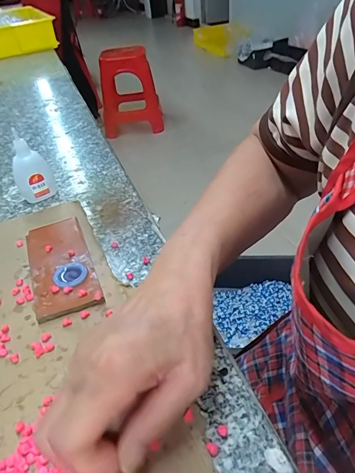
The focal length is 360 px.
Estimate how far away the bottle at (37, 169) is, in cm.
44.4
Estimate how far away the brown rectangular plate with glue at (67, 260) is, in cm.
35.6
